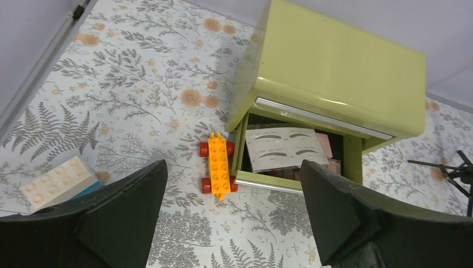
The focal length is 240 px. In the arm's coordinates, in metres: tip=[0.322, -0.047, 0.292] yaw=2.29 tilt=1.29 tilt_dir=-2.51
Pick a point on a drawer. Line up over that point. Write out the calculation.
Drawer: at (345, 143)
Going straight down, the gripper lands at: (189, 212)
Gap right in the image ≈ 0.309 m
Gap up in the image ≈ 0.142 m
Image right, in the arm's axes = (cos(yaw), sin(yaw)) = (cos(2.29), sin(2.29)) = (-0.659, 0.752)
Image up, in the arm's axes = (-sin(yaw), cos(yaw)) = (-0.752, -0.659)
Move = gap right * image right + gap up * image up = 0.309 * (-0.659, 0.752) + 0.142 * (-0.752, -0.659) = (-0.310, 0.139) m
Goal = tip + move = (0.322, -0.047) + (-0.310, 0.139) = (0.012, 0.092) m
Distance to move = sqrt((-0.310)^2 + 0.139^2) = 0.340 m
Lined up to begin with (within 0.02 m)? 0.340 >= 0.02, so no
